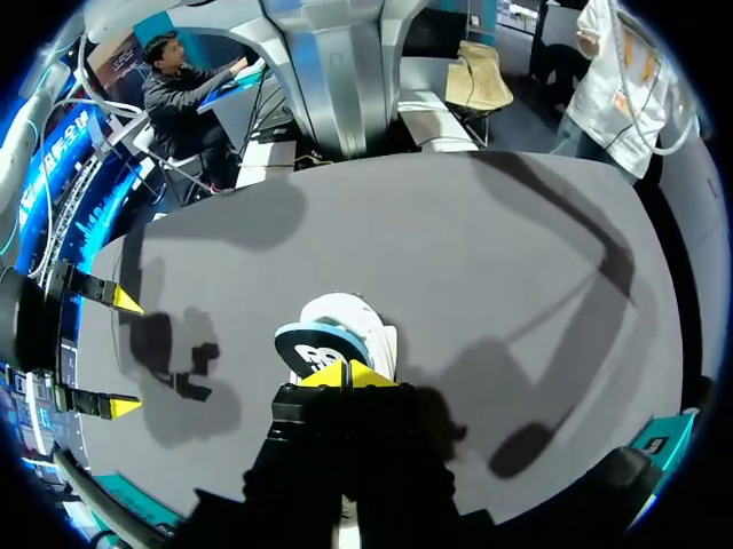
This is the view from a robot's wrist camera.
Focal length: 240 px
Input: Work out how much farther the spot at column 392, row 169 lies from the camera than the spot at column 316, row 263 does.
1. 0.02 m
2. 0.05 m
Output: 2. 0.05 m
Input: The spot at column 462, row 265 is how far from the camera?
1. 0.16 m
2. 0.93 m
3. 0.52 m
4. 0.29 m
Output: 4. 0.29 m
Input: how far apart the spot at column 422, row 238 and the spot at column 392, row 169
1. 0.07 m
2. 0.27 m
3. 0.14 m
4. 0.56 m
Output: 3. 0.14 m
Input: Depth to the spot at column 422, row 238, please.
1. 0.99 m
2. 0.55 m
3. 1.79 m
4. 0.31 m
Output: 4. 0.31 m
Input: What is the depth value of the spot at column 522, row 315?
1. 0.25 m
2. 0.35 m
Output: 1. 0.25 m
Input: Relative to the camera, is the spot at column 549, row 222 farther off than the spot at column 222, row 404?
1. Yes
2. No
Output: 1. Yes
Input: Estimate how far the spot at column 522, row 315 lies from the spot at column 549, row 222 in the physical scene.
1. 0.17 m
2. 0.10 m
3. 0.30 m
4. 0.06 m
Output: 1. 0.17 m
